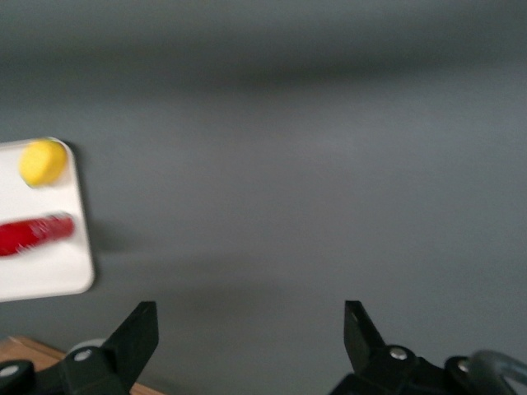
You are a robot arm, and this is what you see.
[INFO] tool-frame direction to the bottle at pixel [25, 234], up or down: Down.
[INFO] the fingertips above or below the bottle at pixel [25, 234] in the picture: Below.
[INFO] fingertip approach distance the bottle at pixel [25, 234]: 29.1 centimetres.
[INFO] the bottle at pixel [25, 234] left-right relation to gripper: Left.
